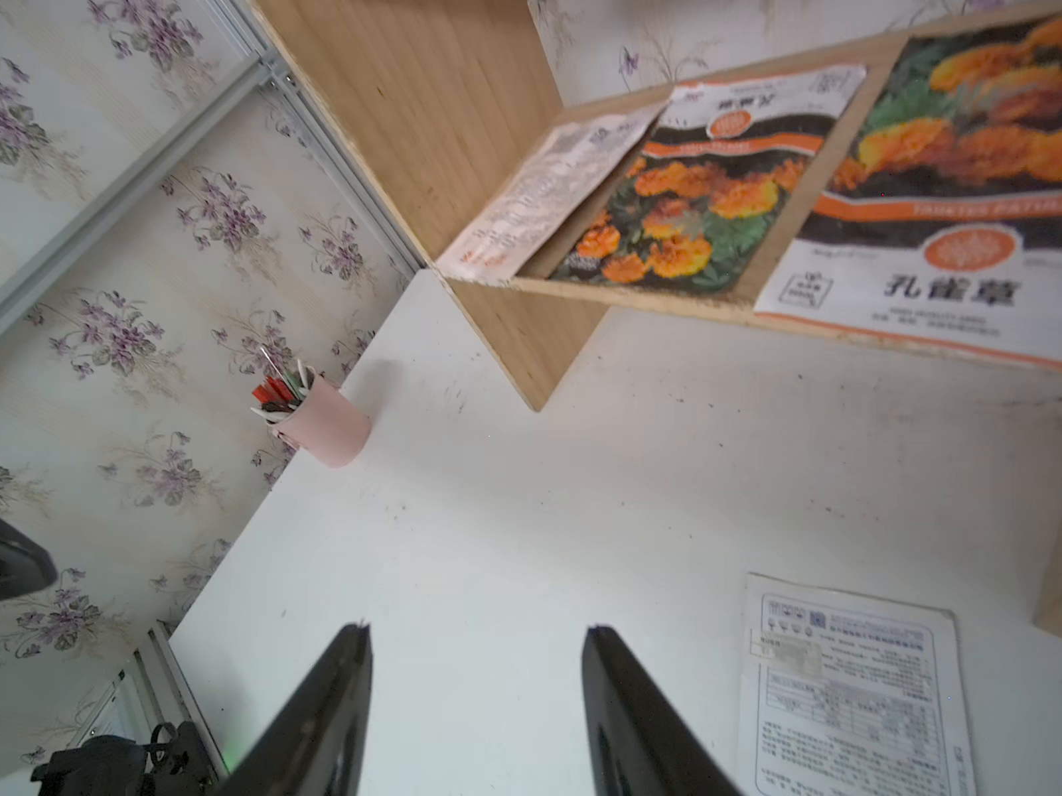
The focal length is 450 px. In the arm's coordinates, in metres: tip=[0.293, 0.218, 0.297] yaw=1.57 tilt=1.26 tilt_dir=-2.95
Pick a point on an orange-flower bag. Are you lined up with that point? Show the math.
Orange-flower bag: pixel (956, 207)
Going straight down, the gripper lands at: (704, 773)
Error right in the picture ≈ 0.175 m
Error up in the picture ≈ 0.145 m
Picture right, in the arm's axes = (cos(yaw), sin(yaw)) = (cos(1.57), sin(1.57)) = (0.001, 1.000)
Picture up, in the arm's axes = (-sin(yaw), cos(yaw)) = (-1.000, 0.001)
Move = error right × picture right + error up × picture up = 0.175 × (0.001, 1.000) + 0.145 × (-1.000, 0.001) = (-0.145, 0.175) m
Target = tip + move = (0.293, 0.218) + (-0.145, 0.175) = (0.148, 0.393) m
Length of the move = √((-0.145)² + 0.175²) = 0.227 m
Lined up (within 0.02 m)? 0.227 ≥ 0.02, so no
